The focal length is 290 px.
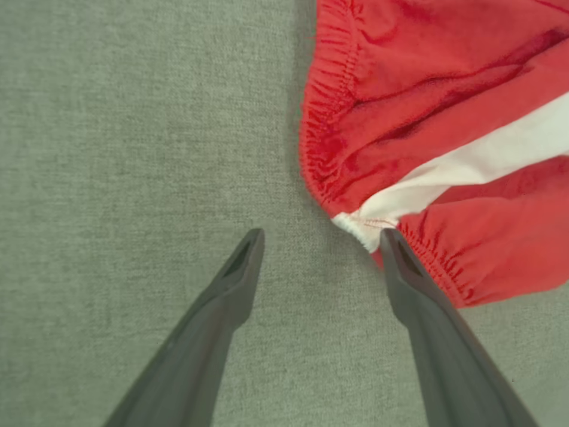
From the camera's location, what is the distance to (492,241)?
0.113 metres

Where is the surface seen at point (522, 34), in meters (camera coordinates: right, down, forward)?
(0.094, -0.071, 0.100)

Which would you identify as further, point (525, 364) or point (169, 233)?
point (525, 364)

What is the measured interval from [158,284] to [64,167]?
0.049 meters

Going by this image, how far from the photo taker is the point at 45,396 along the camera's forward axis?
0.335 feet

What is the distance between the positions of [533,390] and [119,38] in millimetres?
256

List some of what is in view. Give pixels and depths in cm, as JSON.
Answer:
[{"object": "shorts", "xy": [475, 149], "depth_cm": 10.2}]

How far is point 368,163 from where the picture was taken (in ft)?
0.348

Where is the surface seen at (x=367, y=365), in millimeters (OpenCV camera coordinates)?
(35, 64, 121)

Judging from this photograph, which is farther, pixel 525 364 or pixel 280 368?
pixel 525 364

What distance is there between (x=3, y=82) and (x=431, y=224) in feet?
0.523

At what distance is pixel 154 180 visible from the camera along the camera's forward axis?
0.107 meters

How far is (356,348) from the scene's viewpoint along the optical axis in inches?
4.73

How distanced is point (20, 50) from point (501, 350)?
239 mm

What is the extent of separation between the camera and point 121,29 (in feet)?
0.355

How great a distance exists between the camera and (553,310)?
5.67 inches

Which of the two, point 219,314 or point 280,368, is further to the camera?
point 280,368

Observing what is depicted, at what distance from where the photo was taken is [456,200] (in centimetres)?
11.3
